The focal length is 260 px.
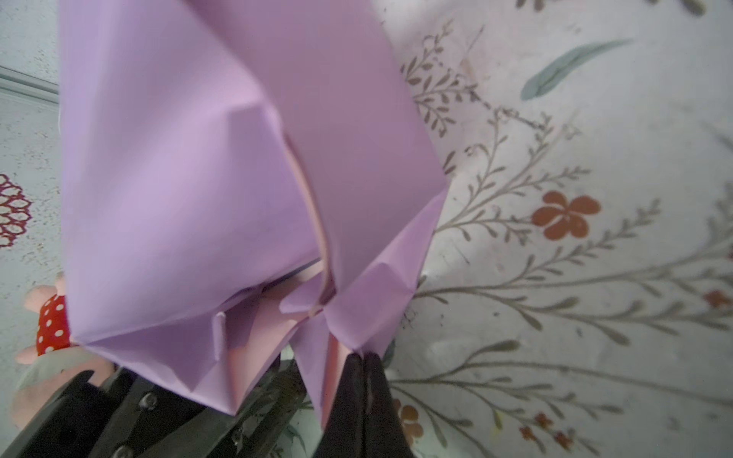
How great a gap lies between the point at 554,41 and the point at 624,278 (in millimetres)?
66

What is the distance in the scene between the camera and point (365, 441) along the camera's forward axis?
6.1 cm

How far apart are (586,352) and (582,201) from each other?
0.038 meters

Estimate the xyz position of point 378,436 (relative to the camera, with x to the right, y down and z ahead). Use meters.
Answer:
(0.004, 0.047, 0.060)

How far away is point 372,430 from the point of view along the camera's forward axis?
2.44 inches

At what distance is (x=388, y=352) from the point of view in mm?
105

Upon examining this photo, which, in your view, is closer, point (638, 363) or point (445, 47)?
point (638, 363)

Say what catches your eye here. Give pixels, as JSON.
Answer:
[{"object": "wrapping paper", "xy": [191, 178]}]

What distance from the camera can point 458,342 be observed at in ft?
0.292

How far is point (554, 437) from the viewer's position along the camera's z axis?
2.86 inches

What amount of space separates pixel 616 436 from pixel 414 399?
5.7 cm

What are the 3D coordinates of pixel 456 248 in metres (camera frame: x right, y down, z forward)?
(0.033, 0.008, 0.091)

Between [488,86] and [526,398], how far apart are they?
0.305ft

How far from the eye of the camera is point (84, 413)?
10.0 centimetres

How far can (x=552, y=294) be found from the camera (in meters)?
0.074

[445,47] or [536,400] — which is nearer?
[536,400]

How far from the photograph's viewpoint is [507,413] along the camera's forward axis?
0.261ft
